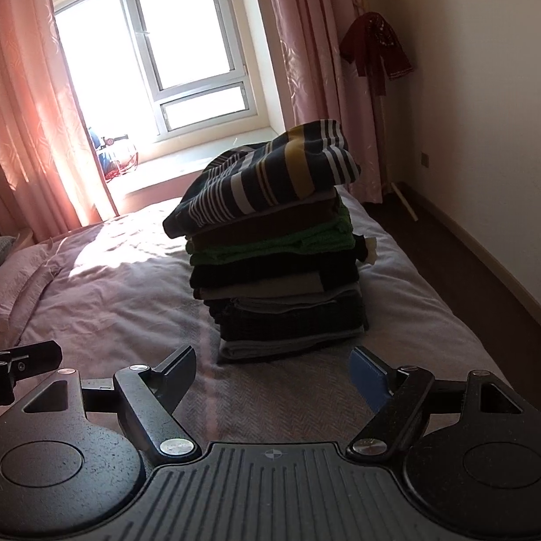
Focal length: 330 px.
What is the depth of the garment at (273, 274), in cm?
54.7
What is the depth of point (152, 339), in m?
0.715
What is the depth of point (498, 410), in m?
0.068
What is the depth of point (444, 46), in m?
1.109
